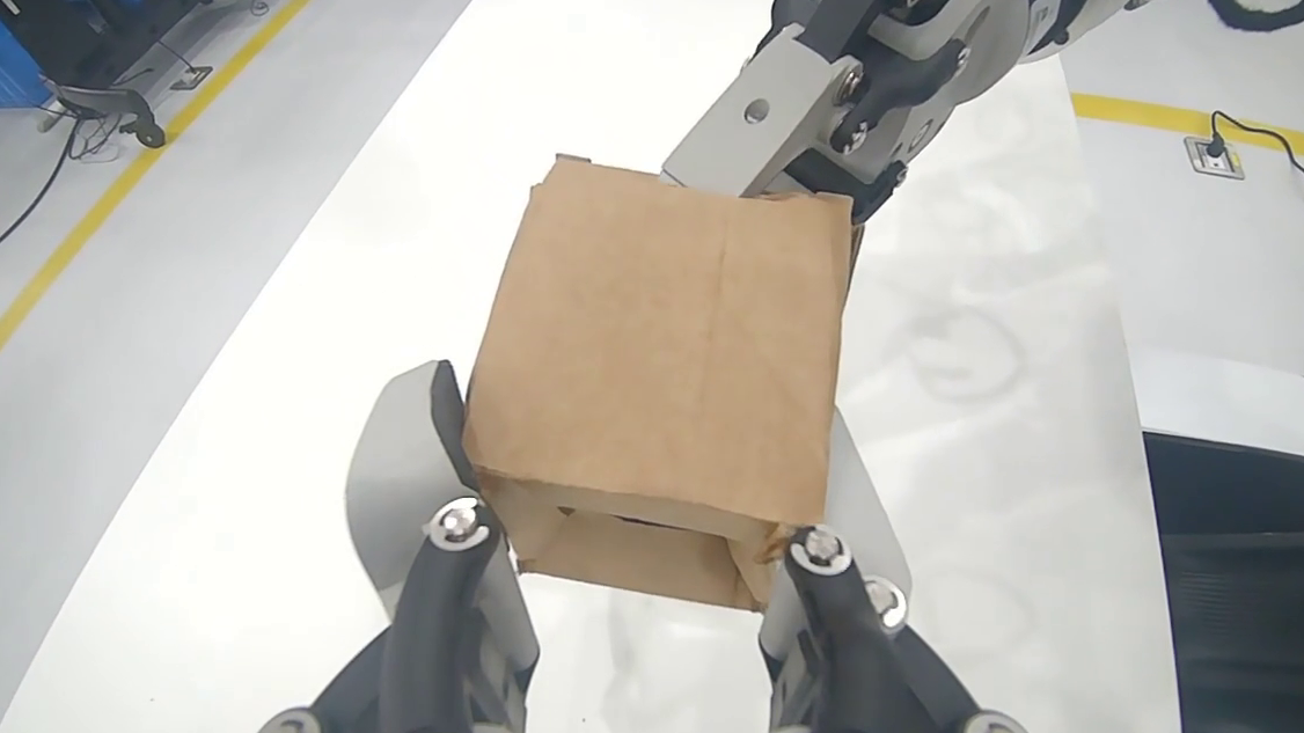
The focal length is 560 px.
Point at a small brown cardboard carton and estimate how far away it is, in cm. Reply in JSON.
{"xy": [656, 375], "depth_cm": 10.8}
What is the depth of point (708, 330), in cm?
11.3
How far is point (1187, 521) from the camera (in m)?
0.578
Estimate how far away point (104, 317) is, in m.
1.274
